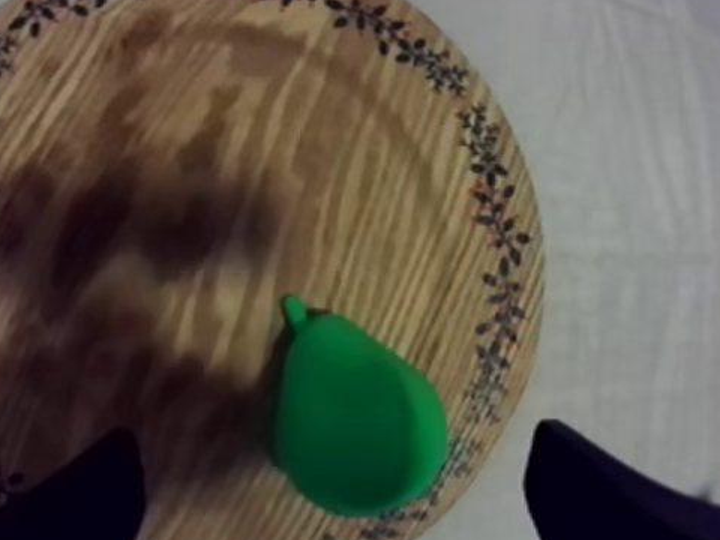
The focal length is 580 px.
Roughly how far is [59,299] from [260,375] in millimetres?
101

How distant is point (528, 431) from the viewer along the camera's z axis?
0.297 m

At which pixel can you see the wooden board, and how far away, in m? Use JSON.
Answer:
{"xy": [122, 149], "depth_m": 0.253}

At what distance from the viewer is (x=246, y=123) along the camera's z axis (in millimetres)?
270

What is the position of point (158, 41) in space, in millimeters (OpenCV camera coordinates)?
(-98, -114, 259)

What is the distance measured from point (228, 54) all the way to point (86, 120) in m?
0.077

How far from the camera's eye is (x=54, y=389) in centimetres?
23.7

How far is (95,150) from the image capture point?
24.9cm

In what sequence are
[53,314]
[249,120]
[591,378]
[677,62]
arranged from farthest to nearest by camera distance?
[677,62]
[591,378]
[249,120]
[53,314]

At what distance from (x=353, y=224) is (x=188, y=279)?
8.2 cm

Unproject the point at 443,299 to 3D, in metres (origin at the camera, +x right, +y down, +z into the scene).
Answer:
(0.041, 0.014, 0.285)

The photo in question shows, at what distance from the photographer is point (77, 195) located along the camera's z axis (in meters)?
0.246

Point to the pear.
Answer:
(356, 422)

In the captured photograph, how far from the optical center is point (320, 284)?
0.895 feet

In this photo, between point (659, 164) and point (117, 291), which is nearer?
point (117, 291)

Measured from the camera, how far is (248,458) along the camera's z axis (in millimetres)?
258

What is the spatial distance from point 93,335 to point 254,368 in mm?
76

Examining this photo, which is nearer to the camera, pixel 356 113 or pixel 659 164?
pixel 356 113

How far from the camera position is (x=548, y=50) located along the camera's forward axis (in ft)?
1.038
